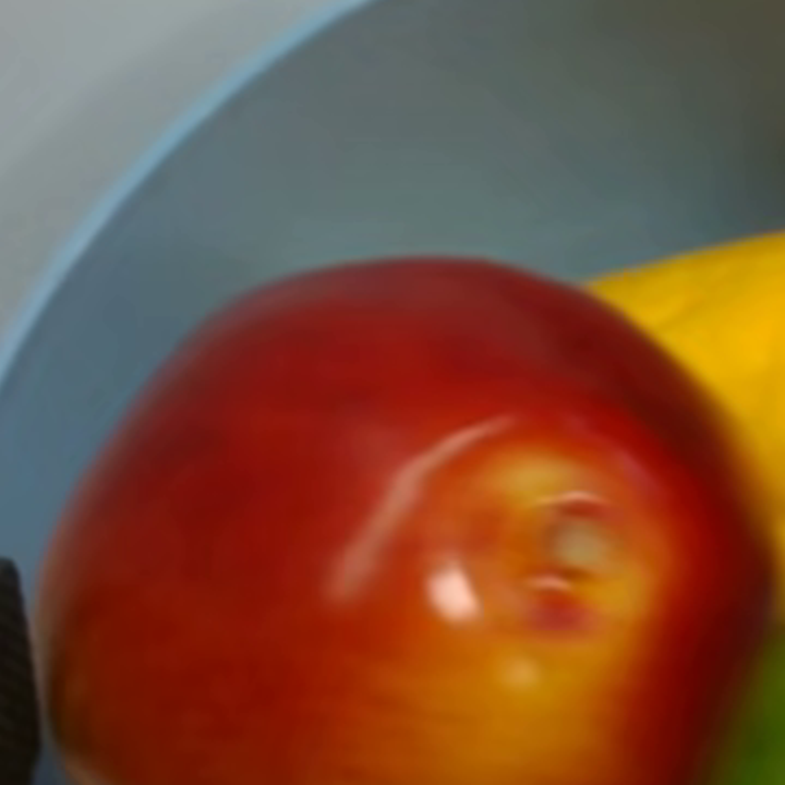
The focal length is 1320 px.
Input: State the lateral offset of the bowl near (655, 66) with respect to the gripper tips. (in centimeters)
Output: right 2.3 centimeters
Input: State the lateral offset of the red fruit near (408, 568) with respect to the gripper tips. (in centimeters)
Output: left 1.1 centimeters
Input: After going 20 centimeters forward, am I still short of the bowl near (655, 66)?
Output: no
